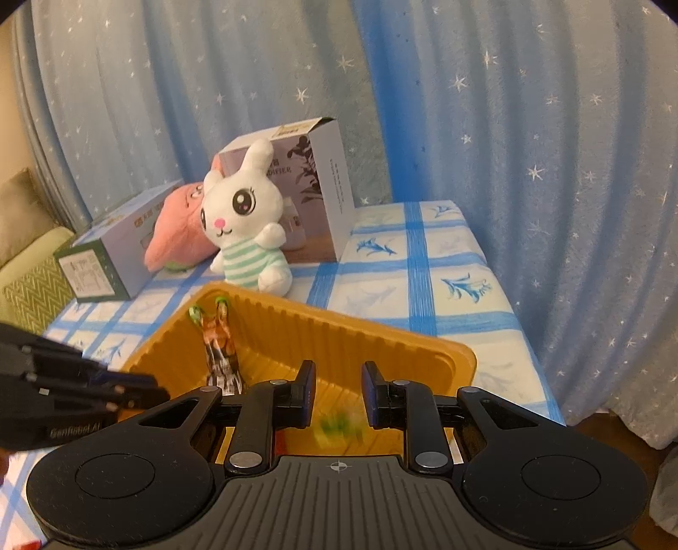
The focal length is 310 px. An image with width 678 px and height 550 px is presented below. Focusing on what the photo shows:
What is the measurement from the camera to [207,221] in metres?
0.355

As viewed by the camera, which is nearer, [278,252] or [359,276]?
[278,252]

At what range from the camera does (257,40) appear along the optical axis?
16.51 inches

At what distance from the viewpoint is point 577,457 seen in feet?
0.154

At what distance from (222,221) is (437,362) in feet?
0.894

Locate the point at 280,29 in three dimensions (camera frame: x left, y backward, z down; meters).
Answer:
(0.093, -0.383, -0.435)

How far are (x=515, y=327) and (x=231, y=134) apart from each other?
0.670 m

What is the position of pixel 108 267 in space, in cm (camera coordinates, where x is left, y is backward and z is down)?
(38.5, -43.3, -4.3)

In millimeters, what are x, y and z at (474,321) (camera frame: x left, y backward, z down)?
(-139, -299, 29)

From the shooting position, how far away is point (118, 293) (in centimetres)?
46.5

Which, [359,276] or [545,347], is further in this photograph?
[545,347]

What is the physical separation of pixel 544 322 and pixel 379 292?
45.6cm

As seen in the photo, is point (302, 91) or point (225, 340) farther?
point (302, 91)

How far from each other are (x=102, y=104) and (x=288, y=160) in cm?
88.0

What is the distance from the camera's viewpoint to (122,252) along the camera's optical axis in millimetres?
449

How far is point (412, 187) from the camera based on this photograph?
566mm

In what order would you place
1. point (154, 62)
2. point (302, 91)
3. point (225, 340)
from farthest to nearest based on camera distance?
point (154, 62) > point (302, 91) > point (225, 340)

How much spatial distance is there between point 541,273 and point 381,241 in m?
0.347

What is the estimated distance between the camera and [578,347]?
601 mm

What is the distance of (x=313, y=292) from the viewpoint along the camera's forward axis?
1.276ft

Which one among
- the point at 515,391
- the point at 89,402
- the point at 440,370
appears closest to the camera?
the point at 89,402

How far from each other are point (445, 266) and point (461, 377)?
0.735 ft

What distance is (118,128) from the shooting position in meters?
0.701
